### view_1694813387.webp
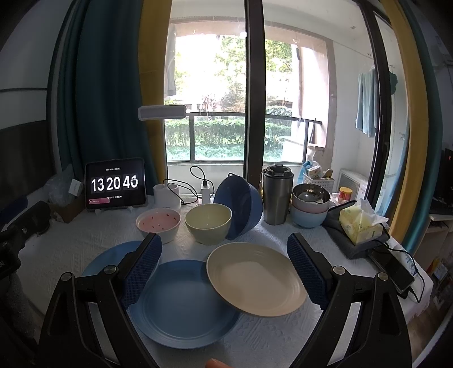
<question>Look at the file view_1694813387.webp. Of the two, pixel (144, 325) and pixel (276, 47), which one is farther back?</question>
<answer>Pixel (276, 47)</answer>
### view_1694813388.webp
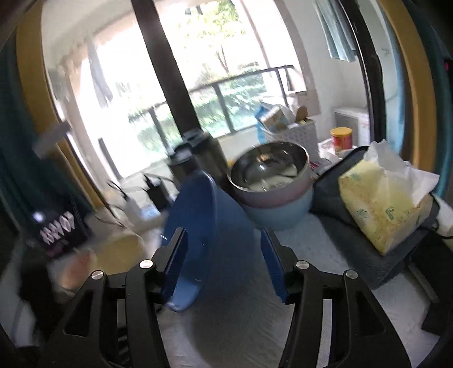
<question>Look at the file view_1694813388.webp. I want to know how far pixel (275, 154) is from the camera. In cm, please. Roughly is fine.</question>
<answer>About 26 cm</answer>
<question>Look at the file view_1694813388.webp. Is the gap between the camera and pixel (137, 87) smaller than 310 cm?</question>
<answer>Yes</answer>
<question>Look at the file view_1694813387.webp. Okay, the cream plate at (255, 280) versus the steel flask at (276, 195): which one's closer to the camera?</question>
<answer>The cream plate</answer>
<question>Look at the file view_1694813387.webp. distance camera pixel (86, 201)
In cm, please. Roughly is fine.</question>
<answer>About 48 cm</answer>
